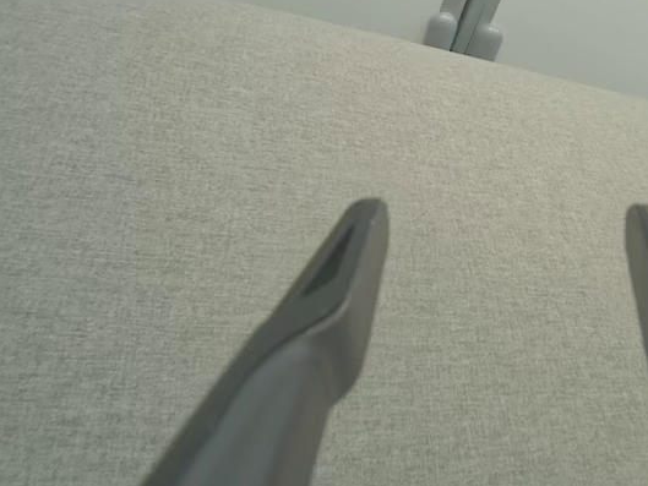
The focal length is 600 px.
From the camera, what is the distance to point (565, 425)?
0.23m

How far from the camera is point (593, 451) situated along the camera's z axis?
0.728 ft

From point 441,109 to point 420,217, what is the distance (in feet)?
0.35

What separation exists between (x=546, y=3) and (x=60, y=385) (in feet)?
2.53

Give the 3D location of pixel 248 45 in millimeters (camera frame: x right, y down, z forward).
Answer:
(-44, -119, 372)

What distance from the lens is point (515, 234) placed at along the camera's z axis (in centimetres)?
29.2

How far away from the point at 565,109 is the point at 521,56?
46.8cm

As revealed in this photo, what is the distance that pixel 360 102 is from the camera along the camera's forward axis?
34.8 centimetres

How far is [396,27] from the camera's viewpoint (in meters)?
0.79

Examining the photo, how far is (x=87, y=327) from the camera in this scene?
8.97 inches

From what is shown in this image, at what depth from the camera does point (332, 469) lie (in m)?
0.21

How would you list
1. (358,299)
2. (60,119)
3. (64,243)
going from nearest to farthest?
(358,299) < (64,243) < (60,119)

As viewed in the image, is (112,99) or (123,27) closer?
(112,99)

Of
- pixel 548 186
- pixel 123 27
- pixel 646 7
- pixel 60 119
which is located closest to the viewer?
pixel 60 119

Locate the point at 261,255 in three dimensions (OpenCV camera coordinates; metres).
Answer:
(-0.023, 0.004, 0.258)

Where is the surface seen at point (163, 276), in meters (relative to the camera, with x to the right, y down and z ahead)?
(-0.057, 0.011, 0.245)

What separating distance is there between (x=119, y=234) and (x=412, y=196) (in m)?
0.13

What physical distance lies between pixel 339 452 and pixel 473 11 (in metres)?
0.72

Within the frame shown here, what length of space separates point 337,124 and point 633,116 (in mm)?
267

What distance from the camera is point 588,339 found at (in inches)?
10.04

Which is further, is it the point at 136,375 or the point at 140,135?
the point at 140,135

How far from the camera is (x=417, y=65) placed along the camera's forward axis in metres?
0.41

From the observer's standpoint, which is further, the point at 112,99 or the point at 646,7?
the point at 646,7
